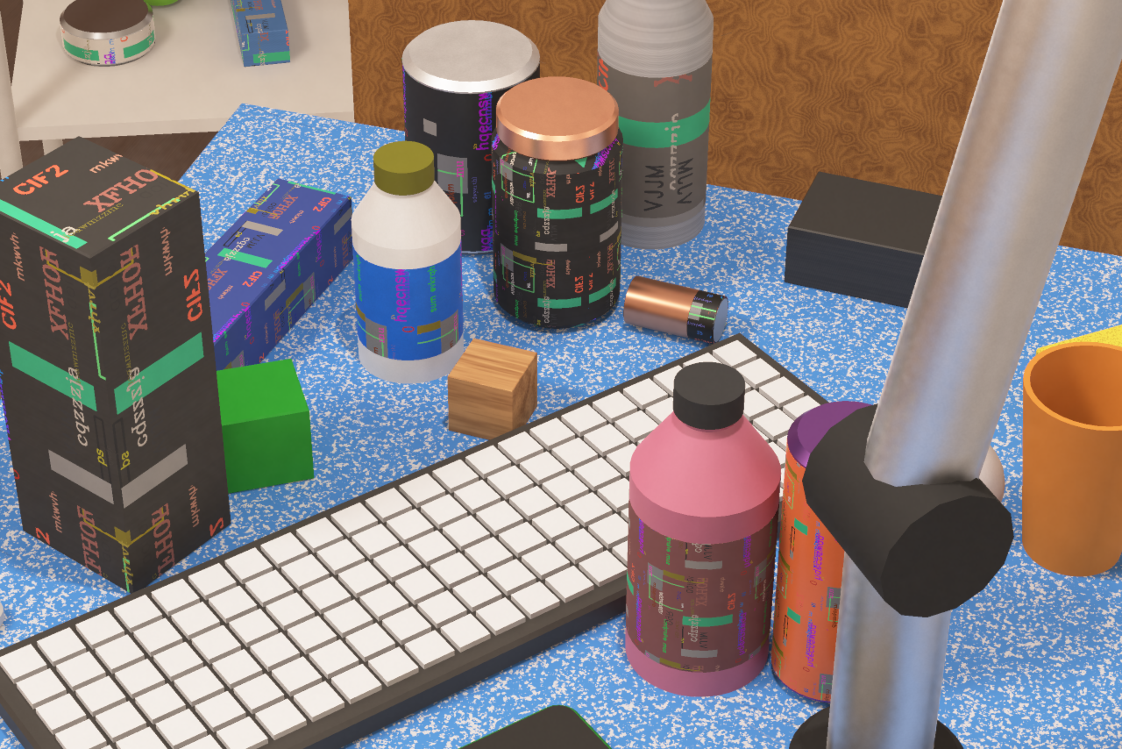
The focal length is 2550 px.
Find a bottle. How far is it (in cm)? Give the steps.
Position in the image: (408, 269)
Edges: (403, 141), (411, 383)
Size in pixels = √((411 - 403)² + (383 - 141)²) = 242 px
Actual size ≈ 12.7 cm
Distance from the camera = focal length · actual size / size in pixels = 2550 · 12.7 / 242 = 133.8 cm
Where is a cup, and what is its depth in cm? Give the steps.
Position in the image: (1073, 458)
Edges: (1072, 342), (1072, 575)
Size in pixels = 575 - 342 = 233 px
Actual size ≈ 10.9 cm
Distance from the camera = focal length · actual size / size in pixels = 2550 · 10.9 / 233 = 119.3 cm
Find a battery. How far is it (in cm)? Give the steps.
Position in the image: (676, 310)
Edges: (625, 298), (725, 321)
Size in pixels = √((725 - 625)² + (321 - 298)²) = 103 px
Actual size ≈ 5.4 cm
Distance from the camera = focal length · actual size / size in pixels = 2550 · 5.4 / 103 = 133.7 cm
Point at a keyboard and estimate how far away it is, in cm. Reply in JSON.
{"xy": [376, 590], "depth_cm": 115.9}
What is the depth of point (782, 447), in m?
1.25
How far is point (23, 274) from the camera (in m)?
1.11
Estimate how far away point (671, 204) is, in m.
1.40
